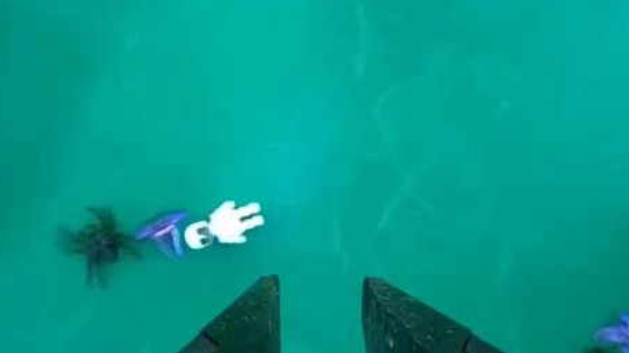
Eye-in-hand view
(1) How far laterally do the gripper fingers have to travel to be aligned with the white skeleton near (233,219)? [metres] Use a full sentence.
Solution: Compared with the fingertips, the white skeleton near (233,219) sits off to the side by 0.032 m to the left.
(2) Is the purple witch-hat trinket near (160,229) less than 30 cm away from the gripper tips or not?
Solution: yes
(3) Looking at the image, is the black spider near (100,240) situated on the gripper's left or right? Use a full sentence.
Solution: With respect to the fingers, the black spider near (100,240) is located on the left.
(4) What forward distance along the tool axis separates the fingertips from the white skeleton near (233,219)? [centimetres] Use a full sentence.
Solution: In the gripper's forward direction, the gap from the tips to the white skeleton near (233,219) measures 9.3 cm.
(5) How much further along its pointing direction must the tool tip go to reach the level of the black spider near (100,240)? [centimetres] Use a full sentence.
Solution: The axial distance from the jaws to the black spider near (100,240) is 8.1 cm.
